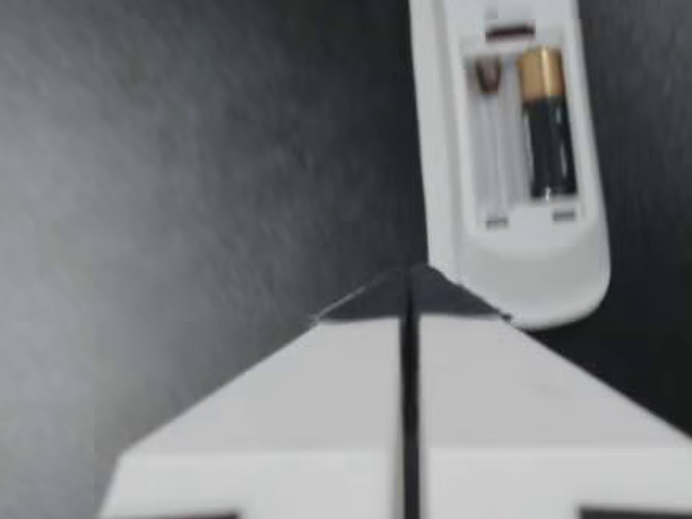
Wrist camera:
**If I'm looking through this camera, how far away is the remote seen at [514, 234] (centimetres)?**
About 29.9 centimeters from the camera.

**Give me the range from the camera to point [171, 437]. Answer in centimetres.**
Roughly 7.2 centimeters from the viewpoint.

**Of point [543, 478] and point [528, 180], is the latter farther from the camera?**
Yes.

